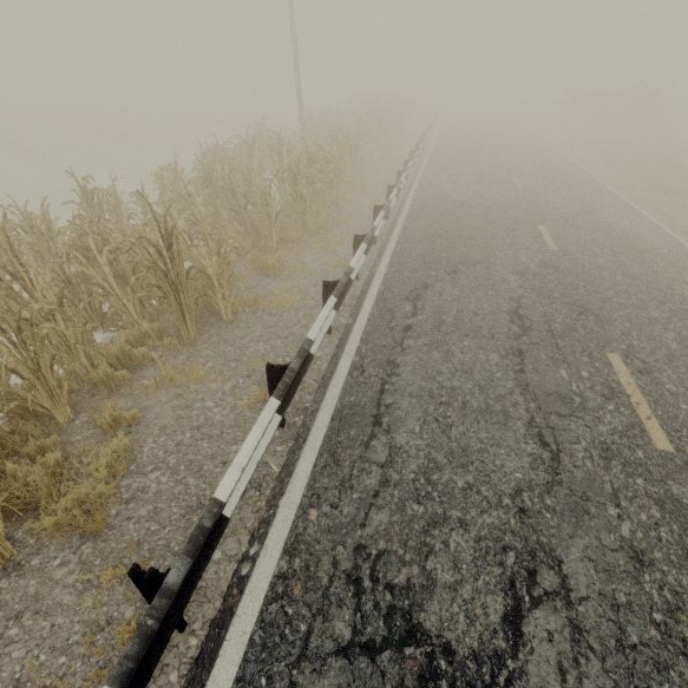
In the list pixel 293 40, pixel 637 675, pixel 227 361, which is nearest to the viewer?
pixel 637 675

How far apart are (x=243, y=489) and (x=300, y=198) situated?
7861mm

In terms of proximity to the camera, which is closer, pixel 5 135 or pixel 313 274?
pixel 313 274

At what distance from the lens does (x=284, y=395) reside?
3.49 metres

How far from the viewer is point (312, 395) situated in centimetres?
477

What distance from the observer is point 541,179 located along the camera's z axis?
1449 cm

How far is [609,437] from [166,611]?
14.2 feet

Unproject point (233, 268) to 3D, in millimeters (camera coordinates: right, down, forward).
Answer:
(-2280, -1552, 7893)

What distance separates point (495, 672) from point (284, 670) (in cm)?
137

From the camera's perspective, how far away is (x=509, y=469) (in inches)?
144

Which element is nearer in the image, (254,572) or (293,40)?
(254,572)

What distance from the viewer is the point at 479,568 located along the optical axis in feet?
9.57

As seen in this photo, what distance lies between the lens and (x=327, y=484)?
359cm

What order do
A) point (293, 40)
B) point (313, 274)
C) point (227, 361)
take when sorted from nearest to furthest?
point (227, 361)
point (313, 274)
point (293, 40)

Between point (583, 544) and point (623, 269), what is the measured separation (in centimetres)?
684

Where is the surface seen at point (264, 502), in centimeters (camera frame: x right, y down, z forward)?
(-75, 150, 357)

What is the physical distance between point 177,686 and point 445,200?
12337 mm

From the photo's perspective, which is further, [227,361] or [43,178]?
[43,178]

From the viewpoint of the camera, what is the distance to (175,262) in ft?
16.8

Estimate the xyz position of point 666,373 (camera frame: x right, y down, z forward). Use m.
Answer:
(4.31, 0.40, 4.92)

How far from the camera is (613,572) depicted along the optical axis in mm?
2871
